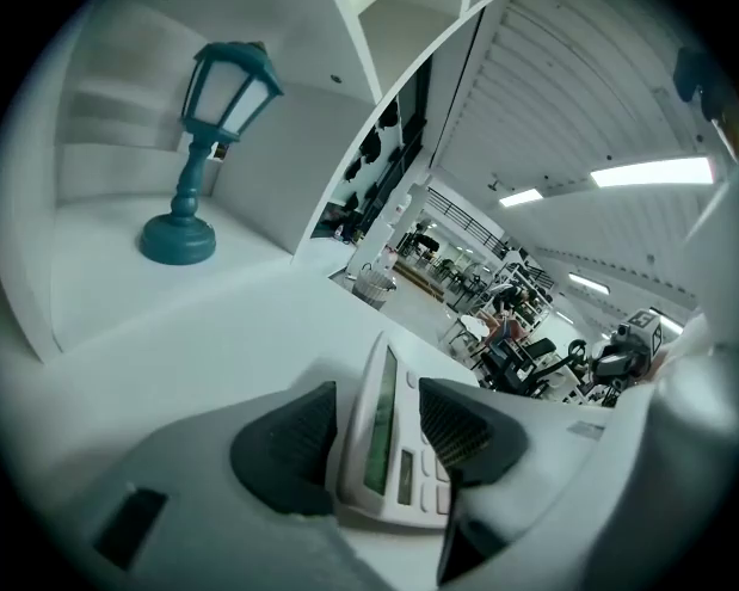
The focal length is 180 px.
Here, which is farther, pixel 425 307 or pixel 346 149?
pixel 425 307

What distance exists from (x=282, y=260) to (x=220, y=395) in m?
0.183

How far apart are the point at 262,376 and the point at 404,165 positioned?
143.10 inches

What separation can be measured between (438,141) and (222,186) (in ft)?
12.183

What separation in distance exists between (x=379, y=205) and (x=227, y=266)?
3.043 meters

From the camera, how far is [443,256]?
5.003 meters

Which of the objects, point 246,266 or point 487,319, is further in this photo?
point 487,319

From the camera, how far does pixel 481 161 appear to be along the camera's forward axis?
2.543 metres

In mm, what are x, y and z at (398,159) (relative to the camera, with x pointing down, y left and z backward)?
(-2028, -421, -2292)

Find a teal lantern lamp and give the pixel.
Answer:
[207, 147]

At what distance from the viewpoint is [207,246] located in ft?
0.442

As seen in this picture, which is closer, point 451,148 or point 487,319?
point 487,319

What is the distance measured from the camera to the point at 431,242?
470.2 centimetres

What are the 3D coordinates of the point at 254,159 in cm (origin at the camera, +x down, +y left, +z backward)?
(-20.7, 17.4, -20.9)

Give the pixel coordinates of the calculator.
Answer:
[386, 459]

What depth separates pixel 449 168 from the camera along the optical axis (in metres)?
3.574

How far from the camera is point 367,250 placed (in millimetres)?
2303

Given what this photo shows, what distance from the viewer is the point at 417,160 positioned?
3017 mm

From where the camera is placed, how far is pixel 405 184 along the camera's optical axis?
318.4 cm
